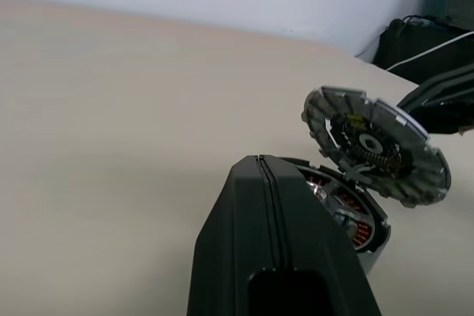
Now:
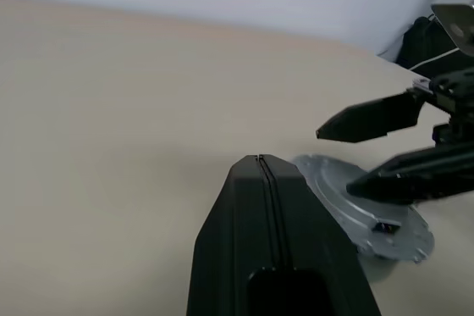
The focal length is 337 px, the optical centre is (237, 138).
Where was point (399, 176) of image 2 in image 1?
moved
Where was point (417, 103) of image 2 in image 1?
moved
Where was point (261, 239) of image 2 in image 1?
on the gripper
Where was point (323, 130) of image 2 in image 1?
moved
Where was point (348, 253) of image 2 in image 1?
on the gripper
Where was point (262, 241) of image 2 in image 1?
on the gripper
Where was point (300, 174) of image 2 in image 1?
on the gripper
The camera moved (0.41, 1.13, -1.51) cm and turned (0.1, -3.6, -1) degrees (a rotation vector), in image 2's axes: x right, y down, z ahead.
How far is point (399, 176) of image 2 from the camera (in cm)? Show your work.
In image 1: it moved, so can't triangulate
Estimated depth ≈ 15.4 cm
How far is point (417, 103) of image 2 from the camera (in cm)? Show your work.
In image 1: it moved, so can't triangulate
Estimated depth ≈ 22.0 cm
